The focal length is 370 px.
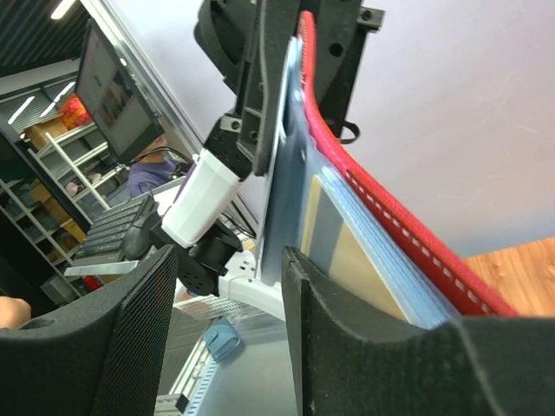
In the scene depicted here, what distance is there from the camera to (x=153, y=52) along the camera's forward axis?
2.287 ft

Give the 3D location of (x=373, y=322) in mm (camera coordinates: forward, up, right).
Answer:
(76, -23, 19)

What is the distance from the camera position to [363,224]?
9.3cm

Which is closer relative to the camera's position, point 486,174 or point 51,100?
point 486,174

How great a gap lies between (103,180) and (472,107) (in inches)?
161.81

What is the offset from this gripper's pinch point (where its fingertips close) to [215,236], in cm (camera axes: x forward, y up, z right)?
(39.2, -2.2, -7.2)

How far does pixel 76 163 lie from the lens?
385.7 cm

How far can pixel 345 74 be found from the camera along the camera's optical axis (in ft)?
0.751

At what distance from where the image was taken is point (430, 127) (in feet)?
2.102

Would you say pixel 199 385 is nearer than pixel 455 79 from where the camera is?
No

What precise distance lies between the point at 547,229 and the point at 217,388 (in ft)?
2.230

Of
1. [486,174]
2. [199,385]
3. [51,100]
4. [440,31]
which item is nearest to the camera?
[440,31]

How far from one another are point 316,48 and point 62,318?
179 millimetres

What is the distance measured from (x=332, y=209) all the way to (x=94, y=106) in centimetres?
81.0

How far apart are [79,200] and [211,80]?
3934 mm

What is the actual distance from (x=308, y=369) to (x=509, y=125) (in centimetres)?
64.5

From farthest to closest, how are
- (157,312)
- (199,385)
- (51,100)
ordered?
(51,100)
(199,385)
(157,312)

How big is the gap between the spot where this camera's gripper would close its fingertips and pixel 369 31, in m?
0.169

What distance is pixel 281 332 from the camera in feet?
2.660

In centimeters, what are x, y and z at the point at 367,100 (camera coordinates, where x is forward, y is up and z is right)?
(64.2, 18.2, 15.0)

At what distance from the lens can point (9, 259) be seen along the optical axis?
3.755m

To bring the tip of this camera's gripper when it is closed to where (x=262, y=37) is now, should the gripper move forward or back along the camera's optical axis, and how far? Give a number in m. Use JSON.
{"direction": "forward", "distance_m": 0.055}

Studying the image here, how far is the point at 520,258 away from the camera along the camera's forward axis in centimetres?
63.8

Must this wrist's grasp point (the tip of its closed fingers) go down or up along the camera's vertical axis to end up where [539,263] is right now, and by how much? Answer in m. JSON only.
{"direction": "down", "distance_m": 0.066}

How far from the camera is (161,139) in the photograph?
0.667 m

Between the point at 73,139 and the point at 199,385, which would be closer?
the point at 199,385

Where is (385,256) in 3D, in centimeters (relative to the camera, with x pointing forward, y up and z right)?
(8.5, -1.1, 2.4)
